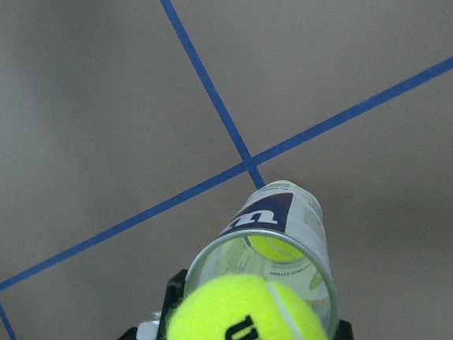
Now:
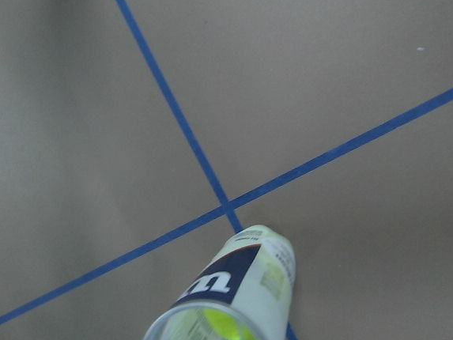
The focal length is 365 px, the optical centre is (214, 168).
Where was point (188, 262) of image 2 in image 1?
[207, 219]
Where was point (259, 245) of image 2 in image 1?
[291, 193]
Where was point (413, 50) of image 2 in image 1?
out of view
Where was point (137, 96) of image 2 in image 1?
[157, 47]
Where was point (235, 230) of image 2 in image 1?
[257, 186]
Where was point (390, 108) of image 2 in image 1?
[424, 59]
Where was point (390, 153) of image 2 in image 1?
[421, 105]
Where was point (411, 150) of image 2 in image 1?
[444, 103]
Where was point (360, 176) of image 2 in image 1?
[389, 130]
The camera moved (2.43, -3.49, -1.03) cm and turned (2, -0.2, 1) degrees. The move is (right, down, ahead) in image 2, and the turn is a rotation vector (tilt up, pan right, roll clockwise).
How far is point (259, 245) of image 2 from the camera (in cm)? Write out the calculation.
Same point in image 1: (291, 193)
Lens distortion: small
Corrected for the turn = (291, 193) rotated by (-2, 0.2, -1) degrees = (293, 204)
Parallax in y = 204 - 245 = -41 px
Pixels from centre = 204 - 168 = 36 px
Depth = (focal length * move down - pixels from centre * move ahead) / parallax = (365 * (-3.49) - 36 * (-1.03)) / (-41) = (-1273.85 - (-37.08)) / (-41) = -1236.77 / (-41) = 30.2 cm
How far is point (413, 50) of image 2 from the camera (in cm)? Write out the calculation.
Same point in image 1: out of view, so can't triangulate
Depth: about 34.0 cm
